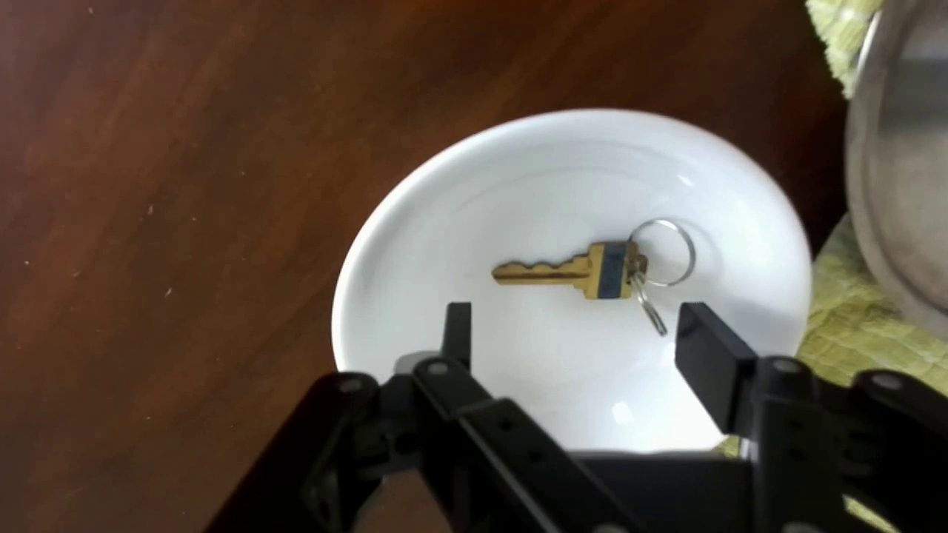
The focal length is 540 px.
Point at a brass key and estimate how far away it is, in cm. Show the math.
Pixel: (597, 271)
Opposite edges: (493, 276), (643, 268)
Apparent span = √((643 − 493)² + (276 − 268)²) = 150 px
Actual span ≈ 4.7 cm
Depth = focal length × actual span ÷ apparent span = 540 × 4.7 ÷ 150 = 16.9 cm
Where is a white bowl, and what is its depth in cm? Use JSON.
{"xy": [544, 187], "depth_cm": 15.5}
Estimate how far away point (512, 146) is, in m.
0.129
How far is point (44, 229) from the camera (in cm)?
16.6
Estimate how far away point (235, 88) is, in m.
0.148
